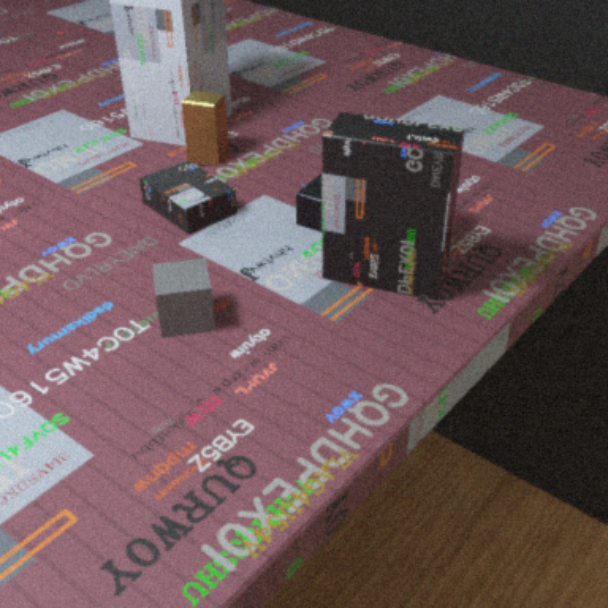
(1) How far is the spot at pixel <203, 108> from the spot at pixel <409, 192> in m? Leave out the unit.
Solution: 0.241
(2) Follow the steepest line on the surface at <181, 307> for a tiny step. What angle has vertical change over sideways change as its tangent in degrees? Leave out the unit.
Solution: 90
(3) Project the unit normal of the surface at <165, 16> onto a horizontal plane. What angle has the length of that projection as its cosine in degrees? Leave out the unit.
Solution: 0
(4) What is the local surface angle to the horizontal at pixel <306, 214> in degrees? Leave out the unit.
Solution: 90
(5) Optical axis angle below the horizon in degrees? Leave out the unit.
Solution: 37
